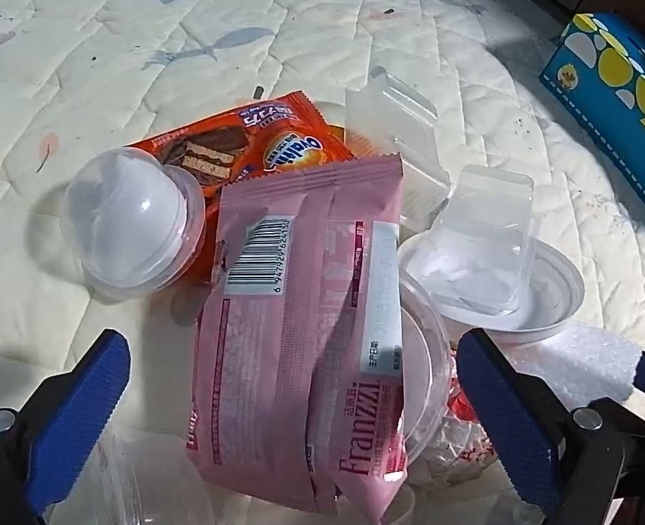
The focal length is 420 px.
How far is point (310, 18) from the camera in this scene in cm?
30.3

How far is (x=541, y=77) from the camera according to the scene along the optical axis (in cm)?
34.4

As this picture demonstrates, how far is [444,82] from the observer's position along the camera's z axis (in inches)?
11.92

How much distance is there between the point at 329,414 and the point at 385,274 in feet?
0.16

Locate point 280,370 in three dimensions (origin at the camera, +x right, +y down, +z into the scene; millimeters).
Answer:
(-13, 34, 130)

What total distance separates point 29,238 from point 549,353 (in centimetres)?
24.6

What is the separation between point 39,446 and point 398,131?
212mm

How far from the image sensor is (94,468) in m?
0.14

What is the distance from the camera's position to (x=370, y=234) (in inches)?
5.53

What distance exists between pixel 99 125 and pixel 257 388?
18.1 cm

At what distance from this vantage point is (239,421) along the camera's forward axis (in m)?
0.13

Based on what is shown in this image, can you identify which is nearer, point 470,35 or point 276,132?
point 276,132

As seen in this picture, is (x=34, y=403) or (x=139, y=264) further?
(x=139, y=264)

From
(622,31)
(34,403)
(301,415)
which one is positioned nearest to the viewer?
(34,403)

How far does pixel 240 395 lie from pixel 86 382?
0.06m

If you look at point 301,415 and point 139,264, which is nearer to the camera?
point 301,415

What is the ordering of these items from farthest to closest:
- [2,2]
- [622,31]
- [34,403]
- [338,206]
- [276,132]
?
[622,31] > [2,2] > [276,132] > [338,206] > [34,403]

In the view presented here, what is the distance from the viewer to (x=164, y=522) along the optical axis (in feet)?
0.45

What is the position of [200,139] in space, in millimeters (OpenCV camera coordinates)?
(-63, -63, 203)

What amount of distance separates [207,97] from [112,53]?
0.09 m

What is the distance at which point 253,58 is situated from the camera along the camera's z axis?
264mm

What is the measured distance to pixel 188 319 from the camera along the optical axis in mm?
179

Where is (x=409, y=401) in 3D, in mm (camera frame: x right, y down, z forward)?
(29, 46, 132)
